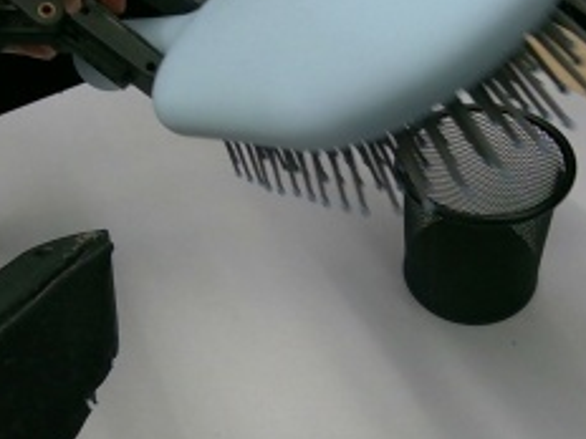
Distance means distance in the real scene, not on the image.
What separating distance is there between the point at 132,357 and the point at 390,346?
0.160 m

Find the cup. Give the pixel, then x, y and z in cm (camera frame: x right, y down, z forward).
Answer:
[483,218], at (8.9, -0.1, 25.1)

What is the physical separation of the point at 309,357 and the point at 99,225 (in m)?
0.205

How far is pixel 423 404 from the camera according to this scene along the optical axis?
0.297 metres

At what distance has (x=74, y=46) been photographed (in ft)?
0.595

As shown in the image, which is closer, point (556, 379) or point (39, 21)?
point (39, 21)

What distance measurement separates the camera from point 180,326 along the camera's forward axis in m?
0.360

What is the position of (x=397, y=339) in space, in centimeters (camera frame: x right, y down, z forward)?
(6.3, 7.1, 32.5)

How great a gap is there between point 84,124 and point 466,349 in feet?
1.316

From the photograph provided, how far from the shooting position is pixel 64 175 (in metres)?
0.483

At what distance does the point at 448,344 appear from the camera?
317 millimetres

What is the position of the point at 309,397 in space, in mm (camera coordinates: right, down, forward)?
(10, 100, 312)

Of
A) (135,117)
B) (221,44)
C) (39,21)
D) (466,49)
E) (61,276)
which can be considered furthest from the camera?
(135,117)

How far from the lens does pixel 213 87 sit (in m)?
0.130

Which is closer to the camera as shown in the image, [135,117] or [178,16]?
[178,16]

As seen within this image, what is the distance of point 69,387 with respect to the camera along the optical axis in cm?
7.8

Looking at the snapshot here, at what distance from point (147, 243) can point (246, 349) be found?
124mm

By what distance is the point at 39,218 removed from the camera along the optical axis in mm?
451
